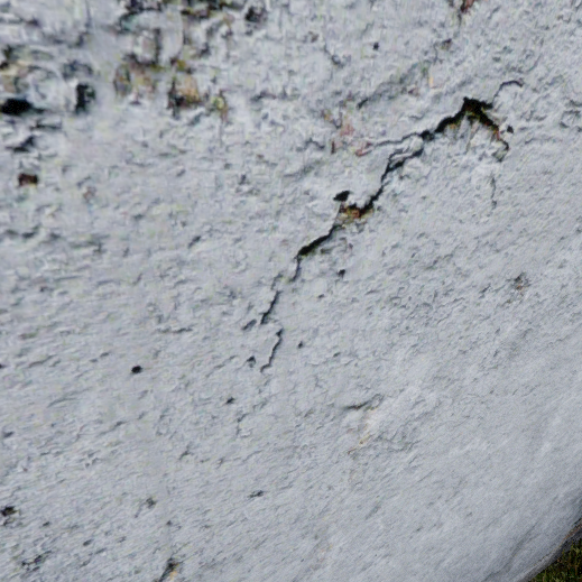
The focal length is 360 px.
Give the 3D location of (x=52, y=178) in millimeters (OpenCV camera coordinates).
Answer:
(-480, -228, 714)

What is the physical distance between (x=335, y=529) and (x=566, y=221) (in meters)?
1.84

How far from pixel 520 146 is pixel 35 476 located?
1.82 metres

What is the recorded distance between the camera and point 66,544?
1.18 meters

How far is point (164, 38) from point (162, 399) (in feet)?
3.00

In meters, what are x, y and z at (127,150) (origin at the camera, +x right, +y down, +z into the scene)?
(-0.35, -0.30, 0.74)

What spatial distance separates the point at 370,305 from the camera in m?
1.27

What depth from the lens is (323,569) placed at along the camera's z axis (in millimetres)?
2038

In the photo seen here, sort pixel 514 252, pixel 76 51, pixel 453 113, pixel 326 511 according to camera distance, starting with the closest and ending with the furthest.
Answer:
1. pixel 76 51
2. pixel 453 113
3. pixel 514 252
4. pixel 326 511

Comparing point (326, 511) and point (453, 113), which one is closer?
point (453, 113)

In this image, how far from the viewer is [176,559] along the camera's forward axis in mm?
1451

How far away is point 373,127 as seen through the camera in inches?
37.5

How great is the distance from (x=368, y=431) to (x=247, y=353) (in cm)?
80

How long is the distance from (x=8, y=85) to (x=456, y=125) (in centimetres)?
112

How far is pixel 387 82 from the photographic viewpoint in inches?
35.8

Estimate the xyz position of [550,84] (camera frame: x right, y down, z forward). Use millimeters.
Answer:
(875, -698, 1148)

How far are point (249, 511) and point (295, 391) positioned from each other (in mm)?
594

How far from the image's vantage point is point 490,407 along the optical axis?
6.72 feet

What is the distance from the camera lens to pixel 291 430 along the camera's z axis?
139cm

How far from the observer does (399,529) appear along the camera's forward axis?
2250 millimetres

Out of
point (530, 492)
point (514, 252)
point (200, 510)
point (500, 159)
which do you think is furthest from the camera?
point (530, 492)
